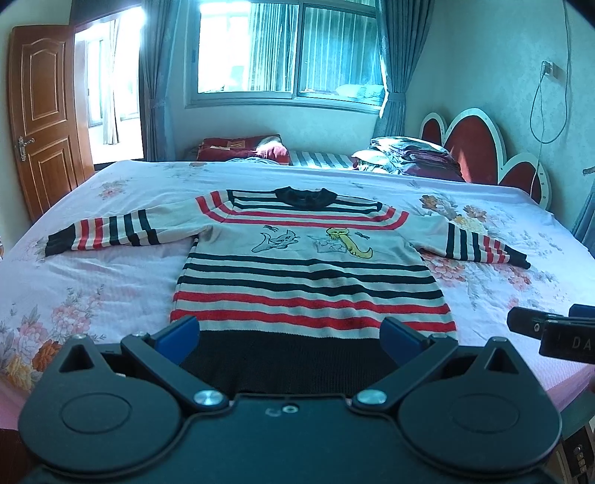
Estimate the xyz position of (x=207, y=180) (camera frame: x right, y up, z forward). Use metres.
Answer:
(-0.248, 0.213, 0.778)

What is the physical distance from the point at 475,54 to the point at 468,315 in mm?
2133

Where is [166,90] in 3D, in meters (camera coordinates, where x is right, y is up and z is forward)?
(-0.978, 1.264, 1.737)

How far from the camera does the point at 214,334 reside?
0.34 metres

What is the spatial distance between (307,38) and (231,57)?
0.66 m

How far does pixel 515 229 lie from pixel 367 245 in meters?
0.61

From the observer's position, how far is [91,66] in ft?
8.64

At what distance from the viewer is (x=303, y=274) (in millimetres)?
463

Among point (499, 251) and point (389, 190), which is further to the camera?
point (389, 190)

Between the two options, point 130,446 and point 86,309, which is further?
point 86,309

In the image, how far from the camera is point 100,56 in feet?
8.42

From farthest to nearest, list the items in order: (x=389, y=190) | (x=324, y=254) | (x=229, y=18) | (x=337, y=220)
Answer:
(x=229, y=18)
(x=389, y=190)
(x=337, y=220)
(x=324, y=254)

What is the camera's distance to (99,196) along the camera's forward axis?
0.63 metres

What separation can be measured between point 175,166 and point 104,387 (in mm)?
933

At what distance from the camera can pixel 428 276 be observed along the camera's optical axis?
46.9 centimetres

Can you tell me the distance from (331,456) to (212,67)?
2.56 m

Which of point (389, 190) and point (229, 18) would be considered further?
point (229, 18)

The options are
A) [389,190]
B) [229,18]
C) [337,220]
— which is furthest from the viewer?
[229,18]

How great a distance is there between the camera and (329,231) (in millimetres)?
588

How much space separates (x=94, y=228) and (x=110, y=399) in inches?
24.00

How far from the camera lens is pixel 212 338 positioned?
1.094 ft

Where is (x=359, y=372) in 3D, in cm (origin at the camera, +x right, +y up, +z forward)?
(8.4, -14.7, 31.1)

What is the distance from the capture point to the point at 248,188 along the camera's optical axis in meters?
0.75
